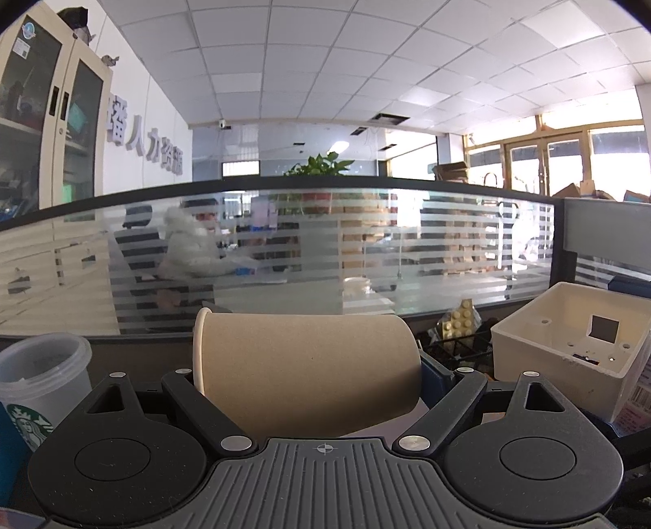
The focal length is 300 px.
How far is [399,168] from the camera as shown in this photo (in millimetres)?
5151

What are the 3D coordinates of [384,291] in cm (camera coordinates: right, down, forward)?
(8.8, 1.8, 45.5)

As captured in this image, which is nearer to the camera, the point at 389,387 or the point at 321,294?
the point at 389,387

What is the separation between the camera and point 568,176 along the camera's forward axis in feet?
9.65

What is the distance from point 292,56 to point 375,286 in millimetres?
2897

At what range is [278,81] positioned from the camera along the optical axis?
2.88 metres

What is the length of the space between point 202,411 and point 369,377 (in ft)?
0.20

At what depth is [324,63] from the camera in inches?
98.35

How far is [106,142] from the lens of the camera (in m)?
1.54

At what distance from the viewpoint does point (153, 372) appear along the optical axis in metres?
0.39

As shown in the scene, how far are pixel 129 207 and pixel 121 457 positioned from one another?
40.7cm

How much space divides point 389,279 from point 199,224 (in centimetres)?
28.6

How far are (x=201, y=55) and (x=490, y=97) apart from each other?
3.41 m

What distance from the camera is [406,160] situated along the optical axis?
5114 mm

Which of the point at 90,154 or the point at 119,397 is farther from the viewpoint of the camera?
the point at 90,154

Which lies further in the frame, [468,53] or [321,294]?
[468,53]

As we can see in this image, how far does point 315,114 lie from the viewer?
4145 millimetres

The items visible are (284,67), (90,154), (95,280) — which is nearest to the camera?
(95,280)

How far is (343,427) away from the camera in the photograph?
10.3 cm

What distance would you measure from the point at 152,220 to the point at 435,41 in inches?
111.07

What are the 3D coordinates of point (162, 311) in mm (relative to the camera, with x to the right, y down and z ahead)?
(-236, 46, 392)

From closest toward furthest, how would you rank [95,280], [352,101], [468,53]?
[95,280]
[468,53]
[352,101]

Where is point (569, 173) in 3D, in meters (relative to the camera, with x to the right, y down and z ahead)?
(3.267, -1.432, 2.922)
